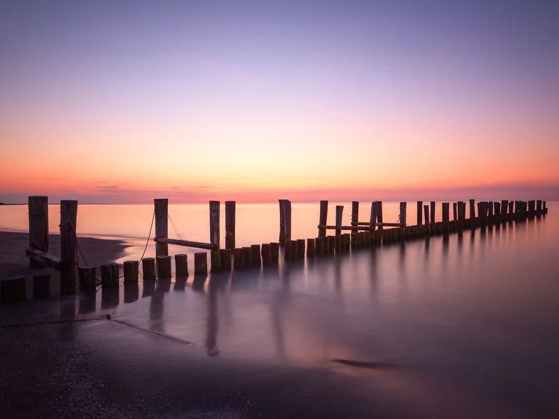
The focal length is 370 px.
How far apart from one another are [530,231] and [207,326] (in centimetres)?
2714

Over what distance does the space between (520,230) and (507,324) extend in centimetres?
2367

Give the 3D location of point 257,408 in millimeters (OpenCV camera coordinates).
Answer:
(-213, 1939, 3567)

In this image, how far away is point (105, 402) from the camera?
3551 mm

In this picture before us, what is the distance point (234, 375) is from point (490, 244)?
1886cm

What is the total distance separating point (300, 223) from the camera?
36.9 meters

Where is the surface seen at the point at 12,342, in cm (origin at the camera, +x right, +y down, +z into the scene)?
(-353, 175, 489)

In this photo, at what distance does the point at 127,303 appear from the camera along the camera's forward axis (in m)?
7.13

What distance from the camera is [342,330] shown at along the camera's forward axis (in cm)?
612

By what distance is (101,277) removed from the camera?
862 centimetres

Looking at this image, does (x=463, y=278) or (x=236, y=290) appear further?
(x=463, y=278)

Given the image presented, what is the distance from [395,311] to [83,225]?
106 ft

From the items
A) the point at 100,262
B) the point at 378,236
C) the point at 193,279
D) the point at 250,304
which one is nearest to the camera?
the point at 250,304

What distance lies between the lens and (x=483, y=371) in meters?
4.65

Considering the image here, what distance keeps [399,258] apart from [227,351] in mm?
10771

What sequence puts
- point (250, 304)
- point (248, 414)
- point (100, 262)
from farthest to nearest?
point (100, 262)
point (250, 304)
point (248, 414)

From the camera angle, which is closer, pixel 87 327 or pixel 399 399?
pixel 399 399

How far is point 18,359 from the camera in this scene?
4391 millimetres

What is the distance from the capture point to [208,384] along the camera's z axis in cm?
400

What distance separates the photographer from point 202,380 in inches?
161

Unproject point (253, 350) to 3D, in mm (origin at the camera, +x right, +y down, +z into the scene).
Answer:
(-356, 1955, 5090)

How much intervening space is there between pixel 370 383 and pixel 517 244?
19.0m

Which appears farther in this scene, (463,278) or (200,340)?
(463,278)
